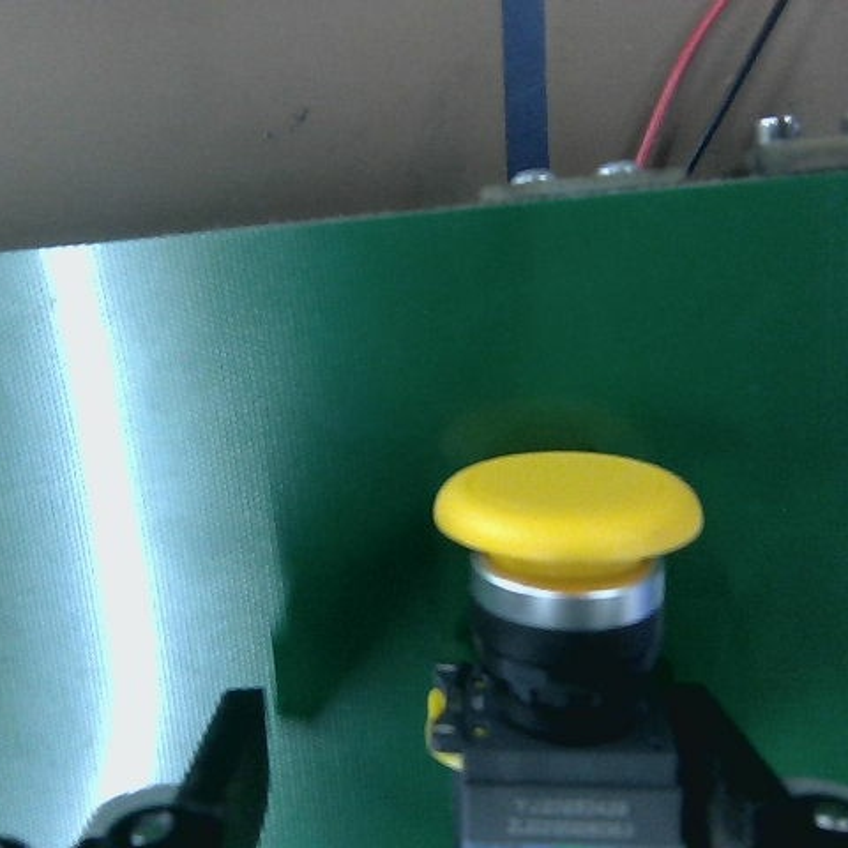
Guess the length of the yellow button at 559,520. Somewhere around 4 cm.
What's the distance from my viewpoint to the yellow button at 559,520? 12 cm.
